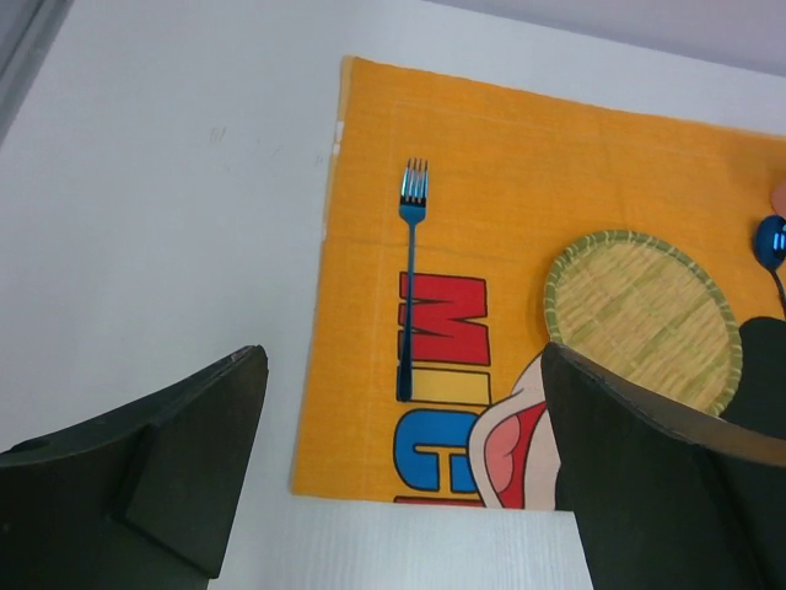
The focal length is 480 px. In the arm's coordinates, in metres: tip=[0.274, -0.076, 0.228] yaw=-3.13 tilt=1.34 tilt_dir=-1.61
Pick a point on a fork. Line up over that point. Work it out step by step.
Fork: at (415, 172)
Going straight down, the gripper lands at: (347, 455)
Offset right in the picture: about 0.049 m
Offset up in the picture: about 0.251 m
Picture right, in the arm's axes = (cos(yaw), sin(yaw)) = (cos(-3.13), sin(-3.13)) = (-1.000, -0.012)
Picture up, in the arm's axes = (-sin(yaw), cos(yaw)) = (0.012, -1.000)
Move = offset right * picture right + offset up * picture up = 0.049 * (-1.000, -0.012) + 0.251 * (0.012, -1.000) = (-0.046, -0.252) m
Target = tip + move = (0.274, -0.076) + (-0.046, -0.252) = (0.228, -0.328) m
Length of the move = sqrt((-0.046)^2 + (-0.252)^2) = 0.256 m
Lined up before moving (within 0.02 m)? 0.256 >= 0.02, so no
